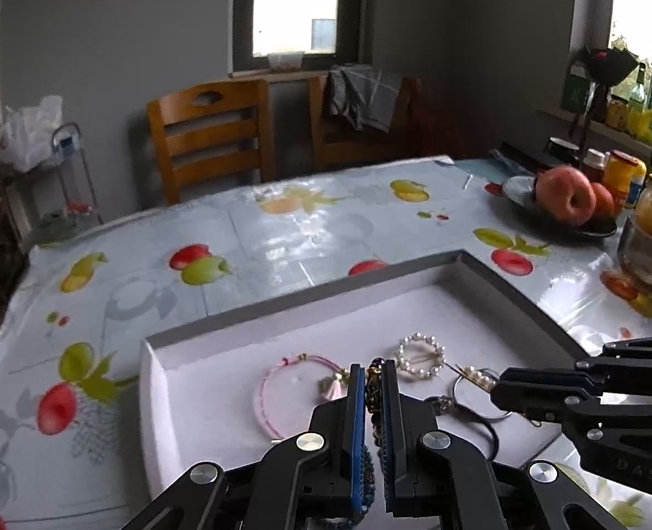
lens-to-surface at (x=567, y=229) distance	39 cm
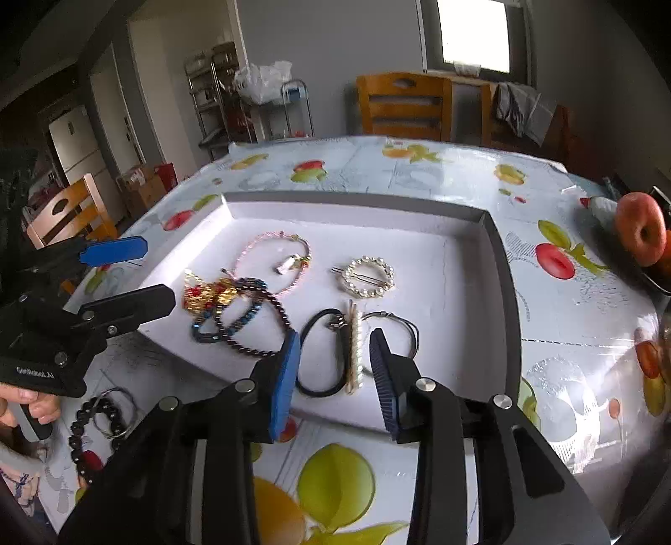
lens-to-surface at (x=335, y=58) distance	90 cm
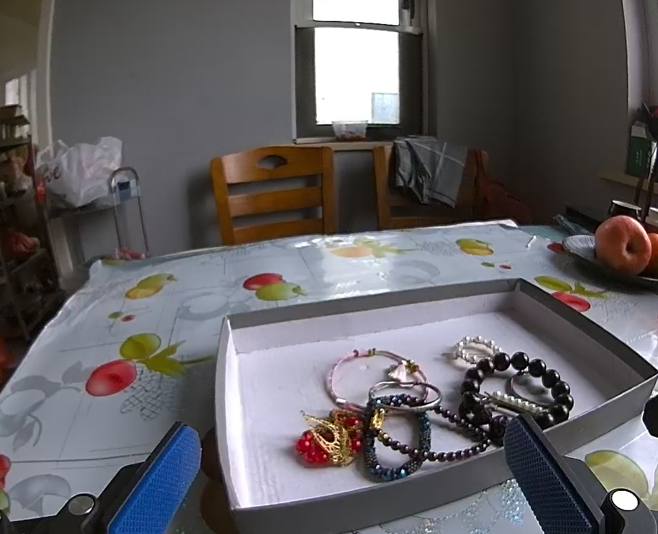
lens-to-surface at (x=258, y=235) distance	127 cm
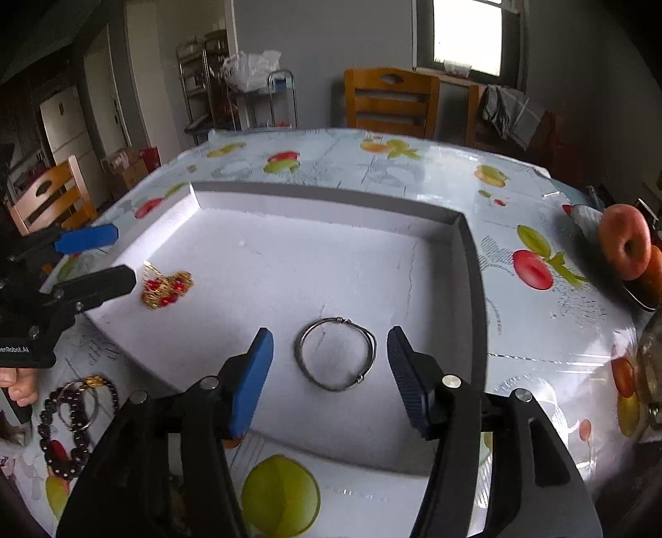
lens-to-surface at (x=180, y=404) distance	7 cm
